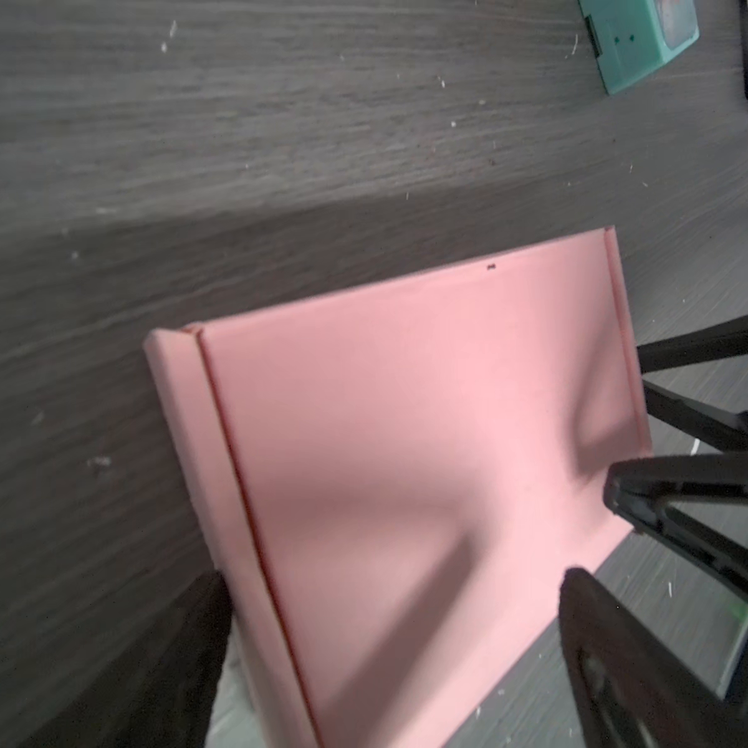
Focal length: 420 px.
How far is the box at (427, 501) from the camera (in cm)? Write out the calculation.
Physical span ≈ 10.2 cm
Edges: (378, 283), (475, 707)
Apparent span = √((475 - 378)² + (707 - 283)²) = 435 px
Distance = focal length × physical span / apparent span = 420 × 10.2 / 435 = 9.8 cm
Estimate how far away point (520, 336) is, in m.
0.122
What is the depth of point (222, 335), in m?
0.077
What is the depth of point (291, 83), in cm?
12.7
